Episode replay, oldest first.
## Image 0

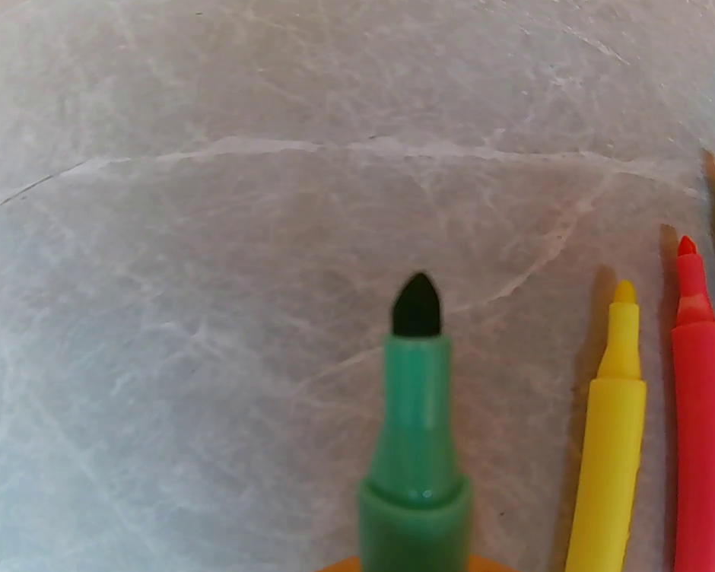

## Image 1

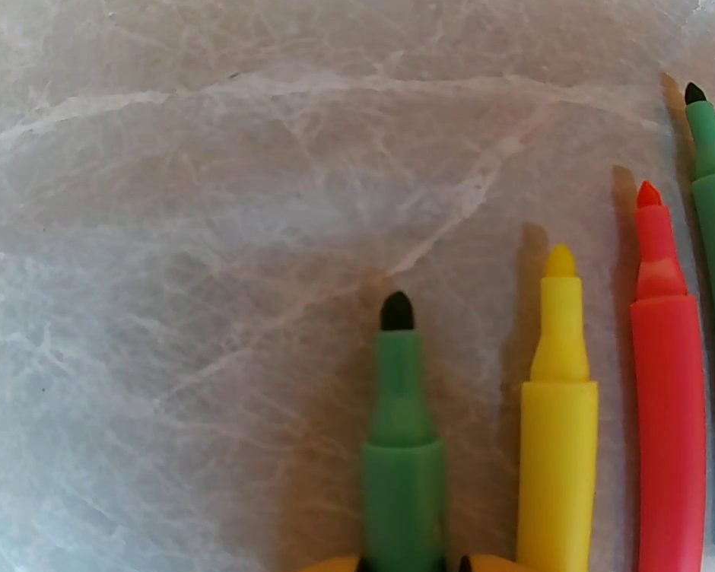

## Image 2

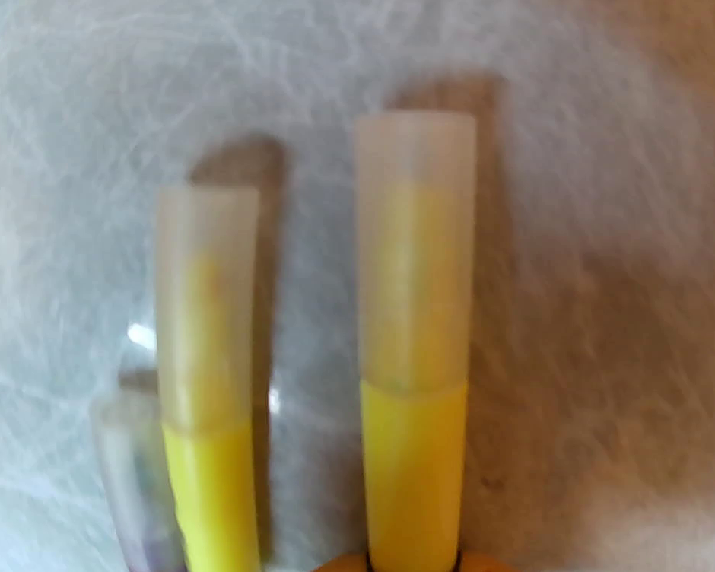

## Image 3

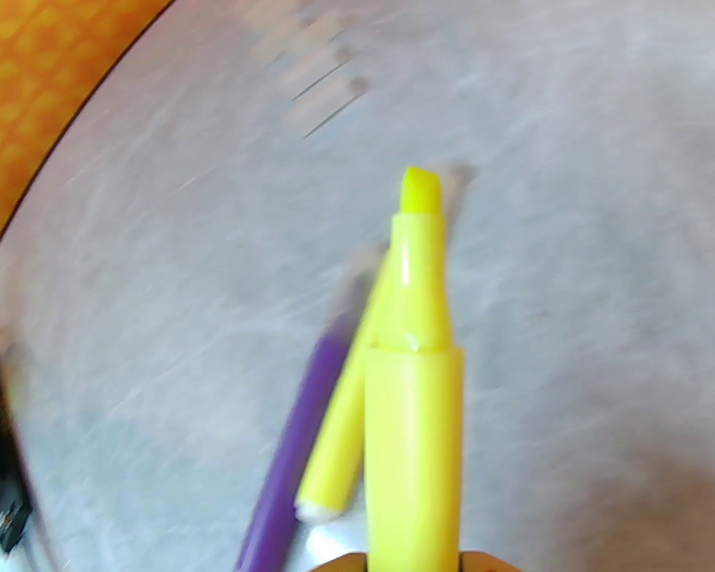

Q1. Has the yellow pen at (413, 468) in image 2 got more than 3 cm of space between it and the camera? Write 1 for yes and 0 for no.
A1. 1

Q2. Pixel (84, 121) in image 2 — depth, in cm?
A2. Around 7.6 cm.

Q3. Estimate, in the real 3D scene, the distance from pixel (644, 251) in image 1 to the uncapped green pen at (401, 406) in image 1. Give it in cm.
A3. 5.9 cm

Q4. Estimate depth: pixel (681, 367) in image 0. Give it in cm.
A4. About 11.1 cm.

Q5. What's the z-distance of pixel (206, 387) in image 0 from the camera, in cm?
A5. Roughly 12.7 cm from the viewpoint.

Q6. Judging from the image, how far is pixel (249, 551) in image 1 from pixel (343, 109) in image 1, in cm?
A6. About 9.2 cm apart.

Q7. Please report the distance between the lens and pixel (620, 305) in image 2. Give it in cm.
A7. I'd say 7.3 cm.

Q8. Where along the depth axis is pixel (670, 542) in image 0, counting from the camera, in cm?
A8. Approximately 10.6 cm.

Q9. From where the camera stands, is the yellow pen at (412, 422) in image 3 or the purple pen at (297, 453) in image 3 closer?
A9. The yellow pen is the nearer one.

